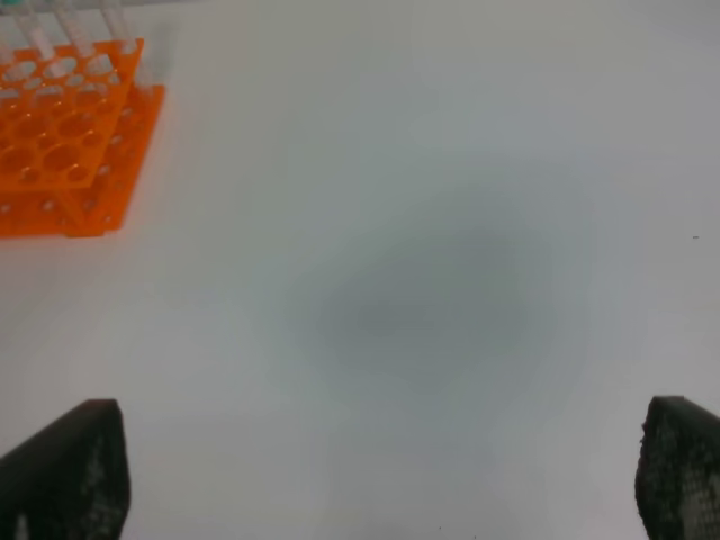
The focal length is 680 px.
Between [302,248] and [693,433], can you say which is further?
[302,248]

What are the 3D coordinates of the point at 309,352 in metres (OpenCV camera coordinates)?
(-0.034, 0.053, 0.440)

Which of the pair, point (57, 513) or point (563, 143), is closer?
point (57, 513)

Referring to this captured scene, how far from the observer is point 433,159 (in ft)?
1.766

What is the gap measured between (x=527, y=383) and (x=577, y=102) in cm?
26.6

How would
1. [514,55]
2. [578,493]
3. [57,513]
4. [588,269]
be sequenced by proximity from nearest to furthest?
[57,513] → [578,493] → [588,269] → [514,55]

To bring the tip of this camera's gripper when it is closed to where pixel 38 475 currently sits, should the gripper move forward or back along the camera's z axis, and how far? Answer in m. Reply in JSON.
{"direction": "back", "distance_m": 0.023}

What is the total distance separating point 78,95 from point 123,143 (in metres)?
0.047

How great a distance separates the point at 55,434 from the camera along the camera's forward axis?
0.105 metres

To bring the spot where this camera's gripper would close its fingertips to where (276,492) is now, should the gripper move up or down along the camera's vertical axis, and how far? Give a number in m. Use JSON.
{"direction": "down", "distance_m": 0.094}

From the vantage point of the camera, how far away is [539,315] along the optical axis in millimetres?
443

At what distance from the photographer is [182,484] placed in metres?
0.392

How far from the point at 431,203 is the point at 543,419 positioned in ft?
0.602

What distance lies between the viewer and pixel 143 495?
390 mm

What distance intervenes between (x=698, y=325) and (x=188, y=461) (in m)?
0.320

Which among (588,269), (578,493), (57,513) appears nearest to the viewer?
(57,513)

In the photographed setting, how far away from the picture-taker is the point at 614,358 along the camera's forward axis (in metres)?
0.421

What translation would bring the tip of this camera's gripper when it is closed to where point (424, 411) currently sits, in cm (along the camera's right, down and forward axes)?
(3.5, 5.4, 28.8)

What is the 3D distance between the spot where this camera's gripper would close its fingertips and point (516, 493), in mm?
283

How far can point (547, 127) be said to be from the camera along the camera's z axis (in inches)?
21.63

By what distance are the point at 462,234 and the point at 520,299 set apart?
6.7 cm

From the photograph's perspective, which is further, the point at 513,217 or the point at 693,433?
the point at 513,217

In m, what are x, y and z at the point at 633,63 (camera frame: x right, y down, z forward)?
(0.232, -0.177, 0.591)

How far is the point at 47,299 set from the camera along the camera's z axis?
19.02 inches

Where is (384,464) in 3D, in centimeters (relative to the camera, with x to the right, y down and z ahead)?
(1.2, 11.0, 39.1)

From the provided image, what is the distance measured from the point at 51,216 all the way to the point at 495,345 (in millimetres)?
335

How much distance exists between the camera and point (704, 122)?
0.540m
